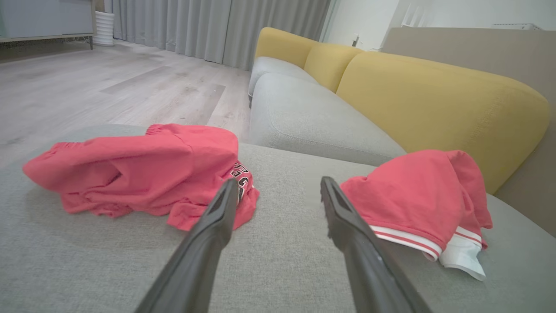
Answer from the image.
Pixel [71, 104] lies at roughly 112.5 centimetres from the camera.
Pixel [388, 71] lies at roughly 108.9 centimetres from the camera.
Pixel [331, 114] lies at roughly 86.7 centimetres from the camera.
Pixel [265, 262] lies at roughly 20.9 centimetres from the camera.
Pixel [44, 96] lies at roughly 111.9 centimetres from the camera.
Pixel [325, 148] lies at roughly 66.9 centimetres from the camera.
